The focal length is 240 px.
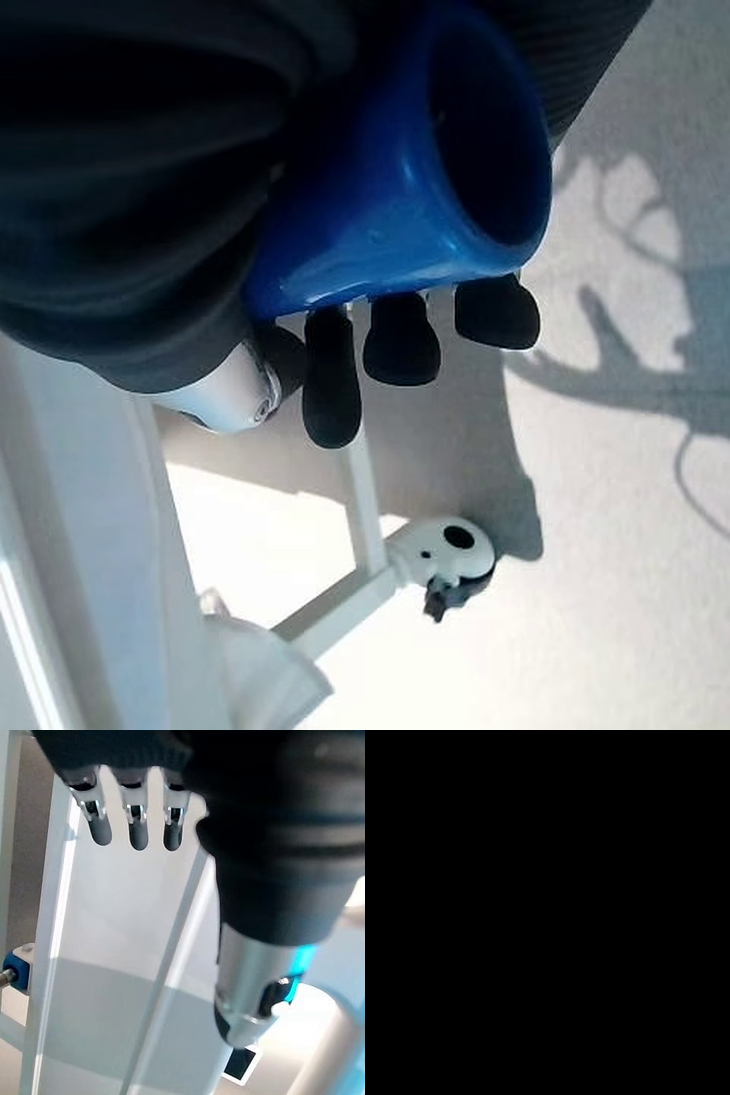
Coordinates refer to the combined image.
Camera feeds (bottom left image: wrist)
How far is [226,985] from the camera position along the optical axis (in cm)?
8.3

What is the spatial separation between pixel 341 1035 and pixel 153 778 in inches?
8.71

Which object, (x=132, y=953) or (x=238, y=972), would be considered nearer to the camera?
(x=238, y=972)

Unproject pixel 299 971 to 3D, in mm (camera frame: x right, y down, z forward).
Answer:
(35, 18, 74)

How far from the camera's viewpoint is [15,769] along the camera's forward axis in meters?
0.412

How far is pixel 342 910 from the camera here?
0.213 feet

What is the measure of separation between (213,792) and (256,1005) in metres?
0.065

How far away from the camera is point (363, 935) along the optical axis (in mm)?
150

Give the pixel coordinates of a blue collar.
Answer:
[17,966]

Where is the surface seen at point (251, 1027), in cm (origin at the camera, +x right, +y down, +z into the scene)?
(2.4, 4.1, 8.6)

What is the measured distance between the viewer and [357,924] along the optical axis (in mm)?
151

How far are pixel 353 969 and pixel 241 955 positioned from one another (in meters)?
0.119

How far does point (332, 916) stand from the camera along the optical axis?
0.064m

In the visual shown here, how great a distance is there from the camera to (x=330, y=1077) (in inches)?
6.70

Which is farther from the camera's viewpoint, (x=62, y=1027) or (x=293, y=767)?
(x=62, y=1027)

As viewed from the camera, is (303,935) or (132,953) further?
(132,953)

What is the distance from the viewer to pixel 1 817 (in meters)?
0.408

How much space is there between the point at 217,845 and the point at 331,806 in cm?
2.4
